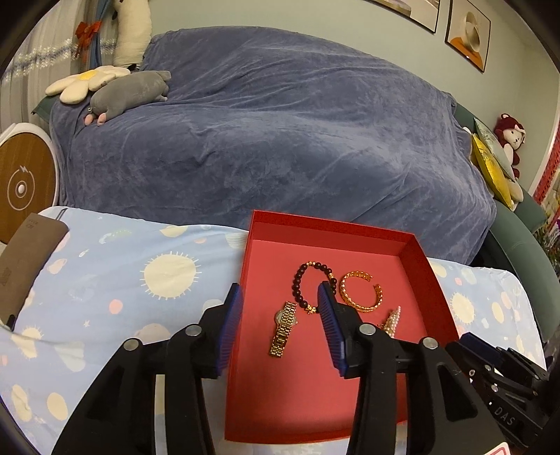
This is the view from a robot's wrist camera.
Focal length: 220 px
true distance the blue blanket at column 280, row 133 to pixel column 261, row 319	60 centimeters
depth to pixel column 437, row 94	94 centimeters
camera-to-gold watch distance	20 centimeters
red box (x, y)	column 314, row 401
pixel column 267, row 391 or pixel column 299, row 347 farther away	Pixel column 299, row 347
